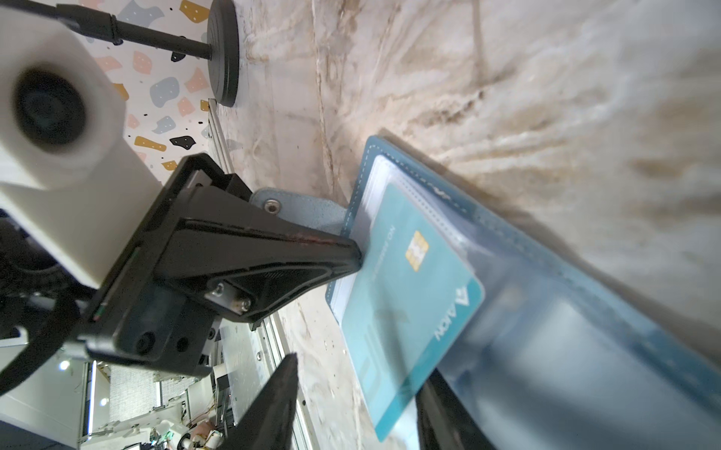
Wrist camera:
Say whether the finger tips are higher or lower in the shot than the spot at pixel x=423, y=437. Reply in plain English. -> The finger tips are higher in the shot.
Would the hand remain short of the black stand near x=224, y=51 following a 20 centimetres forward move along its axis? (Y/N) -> Y.
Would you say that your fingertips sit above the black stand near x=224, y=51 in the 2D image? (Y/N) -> N.
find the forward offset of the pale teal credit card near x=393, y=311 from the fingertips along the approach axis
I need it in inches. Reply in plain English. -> The forward offset of the pale teal credit card near x=393, y=311 from the gripper's fingertips along the approach axis is 0.3 inches.
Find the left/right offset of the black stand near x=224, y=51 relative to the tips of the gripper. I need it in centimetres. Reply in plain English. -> Compared with the fingertips, the black stand near x=224, y=51 sits off to the side by 15.1 centimetres left.
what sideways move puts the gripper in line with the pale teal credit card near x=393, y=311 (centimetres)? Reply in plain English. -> The sideways correction needed to align the end effector with the pale teal credit card near x=393, y=311 is 1.4 centimetres right.
